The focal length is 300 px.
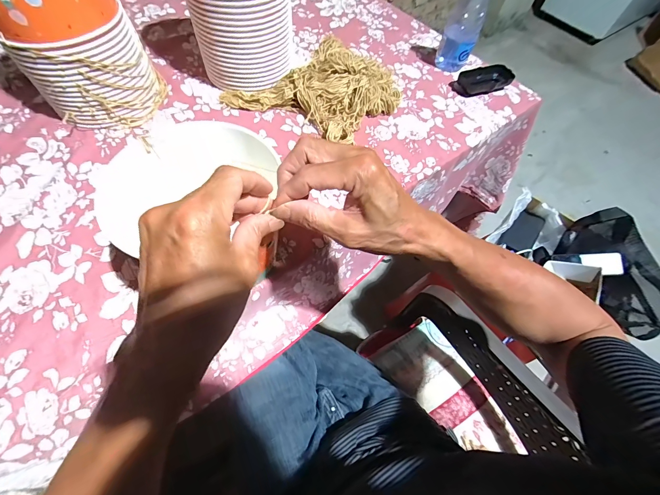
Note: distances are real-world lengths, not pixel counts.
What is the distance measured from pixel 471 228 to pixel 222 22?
0.835 meters

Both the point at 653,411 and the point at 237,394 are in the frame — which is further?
the point at 237,394

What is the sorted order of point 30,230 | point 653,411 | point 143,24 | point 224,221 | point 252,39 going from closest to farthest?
point 224,221
point 653,411
point 30,230
point 252,39
point 143,24

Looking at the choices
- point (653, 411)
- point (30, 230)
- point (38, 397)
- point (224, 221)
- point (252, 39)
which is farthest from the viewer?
point (252, 39)

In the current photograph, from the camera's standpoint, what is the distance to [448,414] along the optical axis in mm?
554

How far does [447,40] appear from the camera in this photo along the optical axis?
589mm

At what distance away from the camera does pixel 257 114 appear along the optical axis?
0.521m

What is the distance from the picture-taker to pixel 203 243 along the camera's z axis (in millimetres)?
169

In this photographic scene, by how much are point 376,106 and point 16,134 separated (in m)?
0.580

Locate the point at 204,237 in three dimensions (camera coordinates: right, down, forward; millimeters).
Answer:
(-72, -6, 169)

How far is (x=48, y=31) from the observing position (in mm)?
363

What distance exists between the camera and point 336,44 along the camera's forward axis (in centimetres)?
57.2

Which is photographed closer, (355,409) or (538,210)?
(355,409)

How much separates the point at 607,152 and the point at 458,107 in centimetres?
179.3

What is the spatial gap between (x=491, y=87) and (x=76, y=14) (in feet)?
2.210

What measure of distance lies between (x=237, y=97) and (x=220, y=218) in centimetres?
43.1

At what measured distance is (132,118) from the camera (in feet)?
1.598

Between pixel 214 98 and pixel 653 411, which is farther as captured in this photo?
pixel 214 98

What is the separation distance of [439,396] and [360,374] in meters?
0.182

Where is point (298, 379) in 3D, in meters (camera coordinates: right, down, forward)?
(-0.048, 0.200, 0.447)

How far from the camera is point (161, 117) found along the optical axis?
0.502 m

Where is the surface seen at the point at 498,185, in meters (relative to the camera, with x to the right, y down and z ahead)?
(0.426, -0.155, 0.745)

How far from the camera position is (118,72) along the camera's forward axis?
0.437 meters
